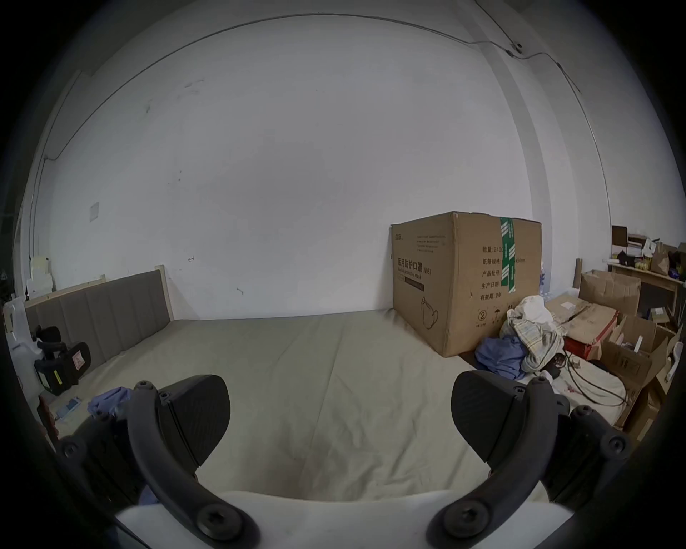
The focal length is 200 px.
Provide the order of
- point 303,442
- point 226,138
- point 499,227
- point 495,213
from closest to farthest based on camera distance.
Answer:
point 303,442 → point 499,227 → point 226,138 → point 495,213

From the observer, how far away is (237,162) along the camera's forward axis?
100.4 cm

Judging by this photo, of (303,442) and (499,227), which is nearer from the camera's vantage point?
(303,442)

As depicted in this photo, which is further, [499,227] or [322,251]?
[322,251]

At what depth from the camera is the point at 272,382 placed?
547mm

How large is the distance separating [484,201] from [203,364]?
1.89 metres

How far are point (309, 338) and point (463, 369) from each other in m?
0.62

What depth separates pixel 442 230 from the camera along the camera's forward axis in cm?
62.6

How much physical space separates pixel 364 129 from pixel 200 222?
1.17 meters

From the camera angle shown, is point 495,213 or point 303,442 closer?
point 303,442

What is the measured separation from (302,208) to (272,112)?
700 millimetres

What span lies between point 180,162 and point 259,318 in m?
1.21

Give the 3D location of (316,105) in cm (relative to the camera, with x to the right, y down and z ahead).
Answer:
(-16.7, -107.4, 98.8)

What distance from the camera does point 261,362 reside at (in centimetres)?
65.9

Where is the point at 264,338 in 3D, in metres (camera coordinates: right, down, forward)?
(-0.362, 0.291, 0.858)

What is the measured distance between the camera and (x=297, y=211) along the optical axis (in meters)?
1.09

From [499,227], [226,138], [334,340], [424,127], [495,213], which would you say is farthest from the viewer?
[495,213]

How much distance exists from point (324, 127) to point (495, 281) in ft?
3.96

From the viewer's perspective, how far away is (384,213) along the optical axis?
3.751 feet

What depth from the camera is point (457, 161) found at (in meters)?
1.12

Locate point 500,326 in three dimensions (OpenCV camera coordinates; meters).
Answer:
(0.616, 0.203, 0.626)

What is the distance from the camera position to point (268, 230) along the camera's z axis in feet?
3.59

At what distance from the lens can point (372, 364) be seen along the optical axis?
0.64 meters
